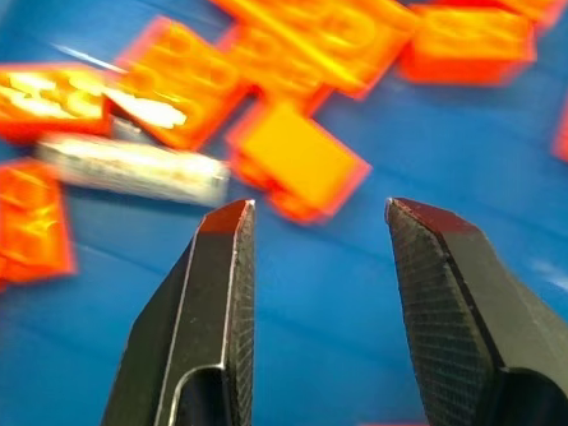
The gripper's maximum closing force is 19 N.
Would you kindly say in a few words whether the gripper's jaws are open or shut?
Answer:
They are open
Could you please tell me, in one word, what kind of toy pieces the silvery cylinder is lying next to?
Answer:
Bricks
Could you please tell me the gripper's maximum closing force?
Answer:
It is 19 N
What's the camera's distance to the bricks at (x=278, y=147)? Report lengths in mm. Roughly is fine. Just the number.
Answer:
142
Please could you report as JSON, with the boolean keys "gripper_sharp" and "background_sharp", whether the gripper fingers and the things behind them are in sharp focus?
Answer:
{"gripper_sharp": true, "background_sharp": false}
